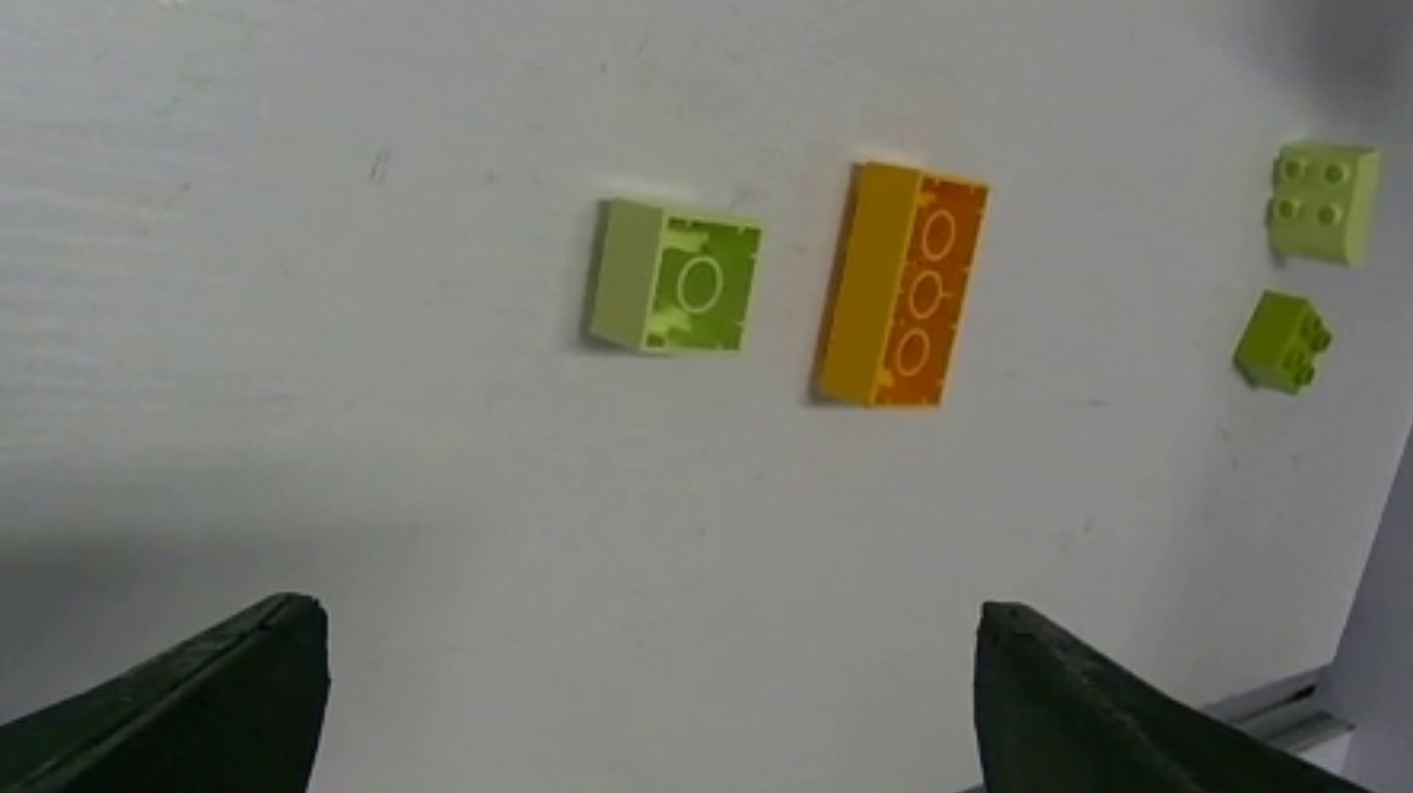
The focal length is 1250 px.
How long would a straight line from the one-stud lime brick @ (673, 281) to the yellow toy block @ (914, 221) be? Don't use digits. Nine centimetres
I'd like to know the width of the one-stud lime brick @ (673, 281). Don't use digits. Four centimetres
What's the depth to the yellow toy block @ (914, 221)? Don't use digits. Thirty-three centimetres
Give me a length estimate for the yellow toy block @ (914, 221). Don't use digits. Six centimetres
What's the camera depth reading for the one-stud lime brick @ (673, 281)? Don't use digits. Twenty-eight centimetres
